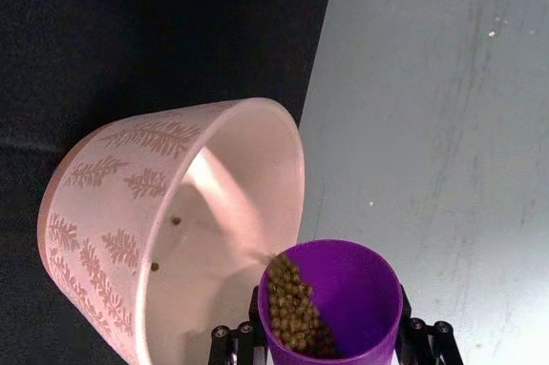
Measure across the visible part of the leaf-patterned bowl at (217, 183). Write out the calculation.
Actual size ≈ 10.2 cm
Edges: (94, 327), (249, 99)
Apparent size = √((249 − 94)² + (327 − 99)²) = 276 px
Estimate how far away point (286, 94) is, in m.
0.36
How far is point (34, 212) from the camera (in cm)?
15.6
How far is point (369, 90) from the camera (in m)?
0.68
